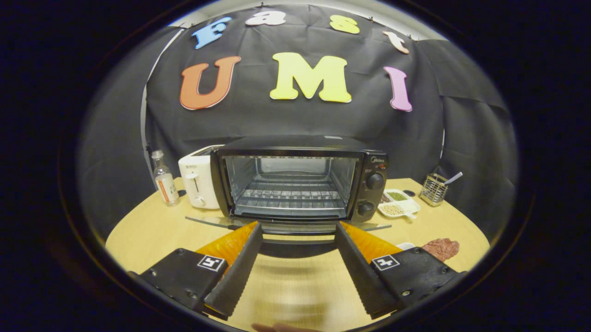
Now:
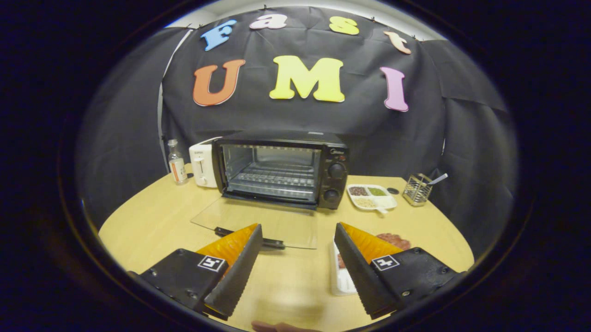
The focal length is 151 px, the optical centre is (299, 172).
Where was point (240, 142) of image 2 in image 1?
[247, 152]
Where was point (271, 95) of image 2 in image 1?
[272, 95]
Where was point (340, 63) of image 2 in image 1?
[344, 62]
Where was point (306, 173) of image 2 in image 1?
[323, 183]
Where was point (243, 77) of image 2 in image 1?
[238, 76]
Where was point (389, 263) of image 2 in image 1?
on the gripper
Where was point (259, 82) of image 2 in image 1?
[257, 81]
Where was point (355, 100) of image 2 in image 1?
[362, 101]
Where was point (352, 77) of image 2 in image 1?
[357, 77]
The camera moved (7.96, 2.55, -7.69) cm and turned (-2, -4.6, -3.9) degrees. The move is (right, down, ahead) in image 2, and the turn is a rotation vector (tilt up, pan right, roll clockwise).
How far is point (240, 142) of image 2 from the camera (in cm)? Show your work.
Match in image 1: (247, 152)
Lens distortion: too large to triangulate
Estimated depth ≈ 32.9 cm
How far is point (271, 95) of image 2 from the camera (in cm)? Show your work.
Match in image 1: (272, 95)
Lens distortion: too large to triangulate
Estimated depth ≈ 58.5 cm
